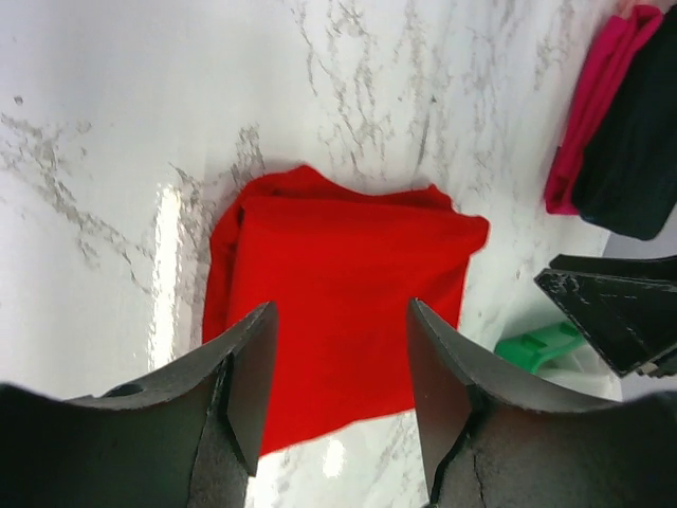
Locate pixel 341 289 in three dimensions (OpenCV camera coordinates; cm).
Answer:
(-0.2, 2.4, 30.1)

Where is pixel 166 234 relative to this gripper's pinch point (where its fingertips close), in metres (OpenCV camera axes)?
(-0.101, -0.031, 0.088)

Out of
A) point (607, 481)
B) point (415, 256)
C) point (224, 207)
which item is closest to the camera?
point (607, 481)

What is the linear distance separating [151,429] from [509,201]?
0.46 m

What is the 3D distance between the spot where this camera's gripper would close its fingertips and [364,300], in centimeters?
17.3

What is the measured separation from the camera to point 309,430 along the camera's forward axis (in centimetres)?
33.3

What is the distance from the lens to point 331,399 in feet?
1.11

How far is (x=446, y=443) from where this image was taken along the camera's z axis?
89 millimetres

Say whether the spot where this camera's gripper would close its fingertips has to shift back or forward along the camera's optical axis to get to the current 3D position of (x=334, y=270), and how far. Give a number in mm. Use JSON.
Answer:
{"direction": "forward", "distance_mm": 137}

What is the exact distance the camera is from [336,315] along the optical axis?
1.013 feet

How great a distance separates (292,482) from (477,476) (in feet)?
1.22

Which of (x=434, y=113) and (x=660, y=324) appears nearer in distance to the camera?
(x=660, y=324)

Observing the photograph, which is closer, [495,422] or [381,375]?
[495,422]

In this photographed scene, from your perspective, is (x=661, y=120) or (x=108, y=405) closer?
(x=108, y=405)

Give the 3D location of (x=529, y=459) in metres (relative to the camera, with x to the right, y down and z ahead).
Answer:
(0.025, 0.027, 0.055)

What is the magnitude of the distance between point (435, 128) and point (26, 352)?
1.035 feet

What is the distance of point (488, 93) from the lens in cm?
37.1

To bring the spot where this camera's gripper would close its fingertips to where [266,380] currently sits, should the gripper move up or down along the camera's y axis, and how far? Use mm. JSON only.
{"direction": "down", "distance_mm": 19}

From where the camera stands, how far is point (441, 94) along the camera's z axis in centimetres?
33.5

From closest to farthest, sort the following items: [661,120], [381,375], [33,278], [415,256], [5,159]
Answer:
1. [5,159]
2. [33,278]
3. [415,256]
4. [381,375]
5. [661,120]

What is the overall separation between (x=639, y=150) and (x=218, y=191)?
45.9 centimetres

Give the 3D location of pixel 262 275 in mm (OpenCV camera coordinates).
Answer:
(-49, 12, 251)

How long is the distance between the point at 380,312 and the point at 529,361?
284 mm

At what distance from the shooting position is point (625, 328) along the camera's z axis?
275mm

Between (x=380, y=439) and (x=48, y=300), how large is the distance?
36.4 cm

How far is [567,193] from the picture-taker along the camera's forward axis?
1.542ft

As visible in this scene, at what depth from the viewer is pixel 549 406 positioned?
53 mm
